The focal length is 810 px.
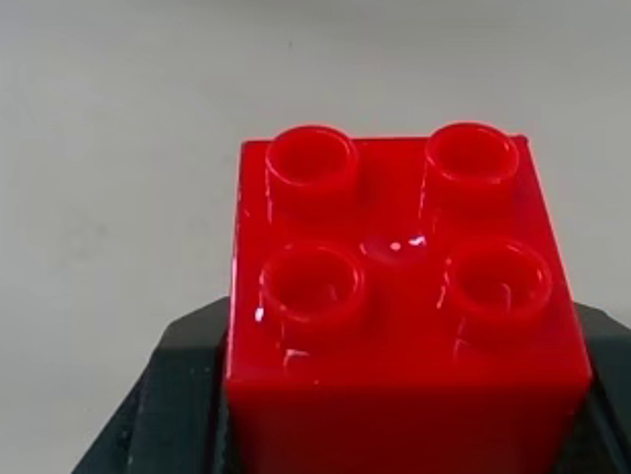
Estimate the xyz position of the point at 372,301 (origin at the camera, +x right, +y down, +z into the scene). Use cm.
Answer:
(0.5, 0.6, 7.2)

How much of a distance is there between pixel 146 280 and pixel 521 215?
2.51 inches

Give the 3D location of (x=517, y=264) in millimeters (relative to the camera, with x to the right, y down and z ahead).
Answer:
(18, 2, 71)

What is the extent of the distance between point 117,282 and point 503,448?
68 millimetres

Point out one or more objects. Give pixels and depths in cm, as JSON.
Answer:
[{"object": "red cube", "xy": [399, 336], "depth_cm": 7.0}]

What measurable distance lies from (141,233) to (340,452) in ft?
0.211

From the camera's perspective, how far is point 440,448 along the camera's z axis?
0.242 ft

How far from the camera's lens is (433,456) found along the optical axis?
2.95 inches

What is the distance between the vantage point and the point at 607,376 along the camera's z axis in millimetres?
71

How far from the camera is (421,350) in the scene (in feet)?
0.227

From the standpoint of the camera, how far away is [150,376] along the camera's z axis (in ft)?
0.238

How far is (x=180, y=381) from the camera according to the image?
0.072 m

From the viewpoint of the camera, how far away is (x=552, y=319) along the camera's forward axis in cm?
7.1

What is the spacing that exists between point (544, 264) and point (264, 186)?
0.028 meters

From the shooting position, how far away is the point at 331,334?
0.068m
